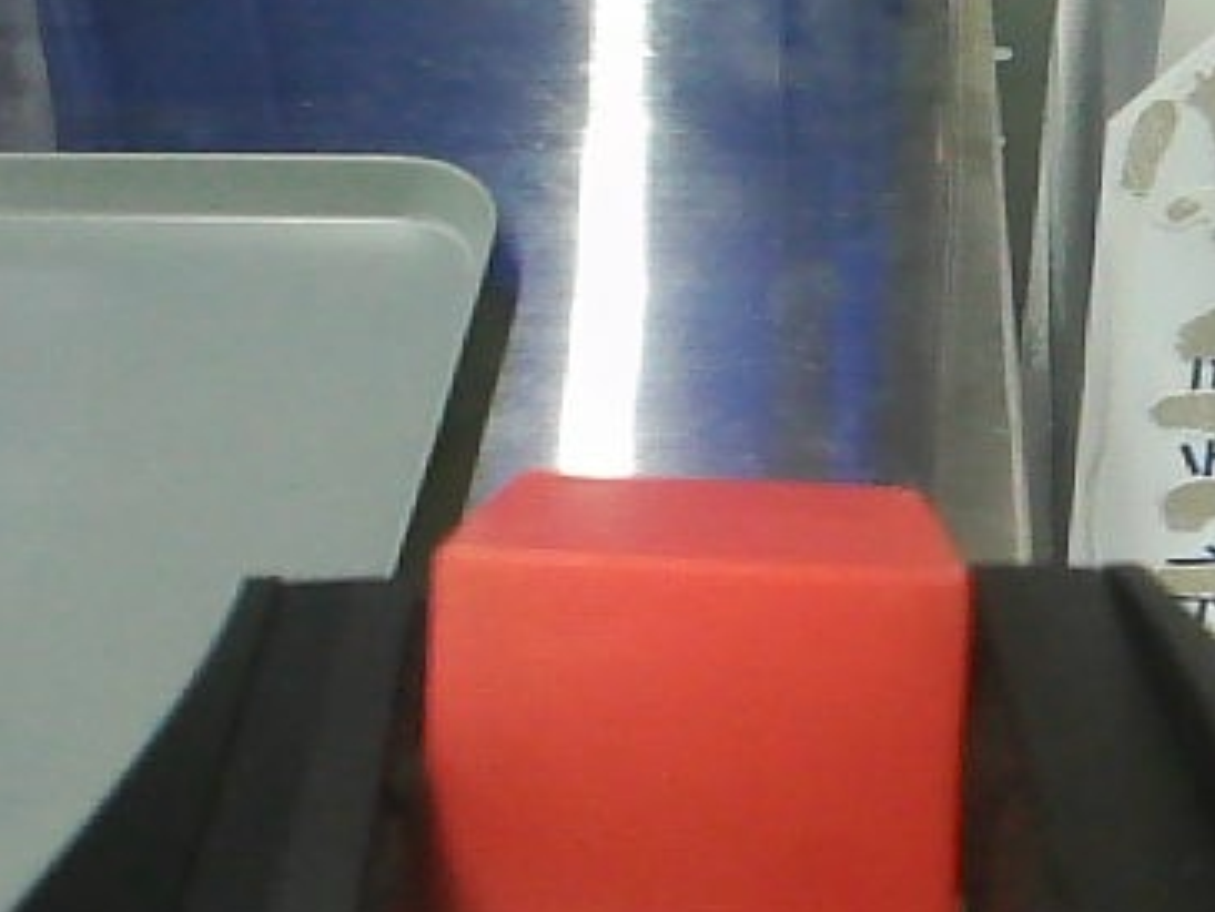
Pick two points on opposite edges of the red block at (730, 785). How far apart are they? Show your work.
Real size ≈ 3.1 cm
Endpoints: (427, 773), (956, 795)
Size in pixels = √((956 − 427)² + (795 − 773)²) = 529 px
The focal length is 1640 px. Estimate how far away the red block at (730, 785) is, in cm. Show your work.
Distance from the camera = focal length × real size / size in pixels = 1640 × 3.1 / 529 = 9.6 cm
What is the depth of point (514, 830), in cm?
9.9
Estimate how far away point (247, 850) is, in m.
0.084
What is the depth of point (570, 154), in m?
0.482
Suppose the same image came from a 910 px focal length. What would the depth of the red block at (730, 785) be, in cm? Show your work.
Distance from the camera = focal length × real size / size in pixels = 910 × 3.1 / 529 = 5.3 cm
